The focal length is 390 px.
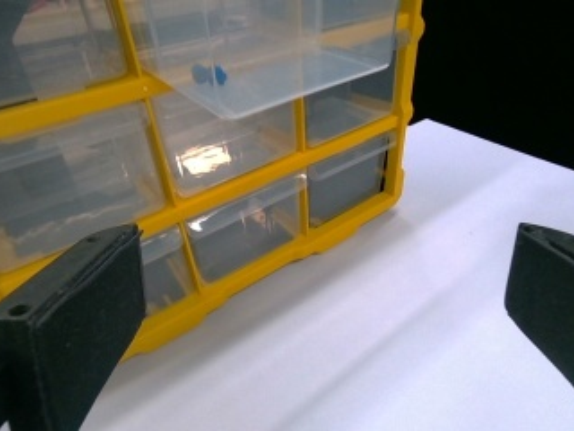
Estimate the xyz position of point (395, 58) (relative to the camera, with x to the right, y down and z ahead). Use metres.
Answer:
(0.100, -0.145, 0.360)

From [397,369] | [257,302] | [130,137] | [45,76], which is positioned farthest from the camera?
[257,302]

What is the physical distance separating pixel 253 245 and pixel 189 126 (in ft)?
0.44

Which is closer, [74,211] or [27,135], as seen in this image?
[27,135]

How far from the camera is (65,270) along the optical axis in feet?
0.23

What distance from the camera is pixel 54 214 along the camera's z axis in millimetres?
239

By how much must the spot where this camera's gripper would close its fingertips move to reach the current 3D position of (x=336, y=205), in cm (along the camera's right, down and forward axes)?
(4.4, -1.8, 29.8)

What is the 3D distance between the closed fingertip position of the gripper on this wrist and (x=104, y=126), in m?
0.17

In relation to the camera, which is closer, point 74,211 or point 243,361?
point 74,211

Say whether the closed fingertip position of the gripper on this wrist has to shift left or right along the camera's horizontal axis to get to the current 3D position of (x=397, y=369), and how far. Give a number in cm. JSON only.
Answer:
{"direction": "right", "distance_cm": 7.8}

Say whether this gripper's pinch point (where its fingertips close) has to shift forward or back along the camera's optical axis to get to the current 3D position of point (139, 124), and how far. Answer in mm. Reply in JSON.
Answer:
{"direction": "forward", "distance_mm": 127}

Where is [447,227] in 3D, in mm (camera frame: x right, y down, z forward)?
(179, 13, 435)

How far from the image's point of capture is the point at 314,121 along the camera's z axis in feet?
1.11

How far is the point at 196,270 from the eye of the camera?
325mm

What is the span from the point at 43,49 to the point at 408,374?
31.8 cm

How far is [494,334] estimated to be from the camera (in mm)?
324

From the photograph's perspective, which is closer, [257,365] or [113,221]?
[113,221]

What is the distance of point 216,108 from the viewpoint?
17.6cm

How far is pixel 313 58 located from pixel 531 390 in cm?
28.0

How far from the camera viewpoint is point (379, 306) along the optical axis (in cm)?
35.3

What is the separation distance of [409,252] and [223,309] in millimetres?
199

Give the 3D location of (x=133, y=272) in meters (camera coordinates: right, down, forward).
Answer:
(-0.034, 0.012, 0.085)

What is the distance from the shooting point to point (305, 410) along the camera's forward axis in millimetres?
281

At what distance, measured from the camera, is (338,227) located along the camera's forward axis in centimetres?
40.7

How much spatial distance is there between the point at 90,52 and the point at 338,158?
221 millimetres

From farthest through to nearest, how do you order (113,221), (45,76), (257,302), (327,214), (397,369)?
(327,214)
(257,302)
(397,369)
(113,221)
(45,76)

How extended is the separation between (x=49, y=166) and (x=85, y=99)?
0.149 feet
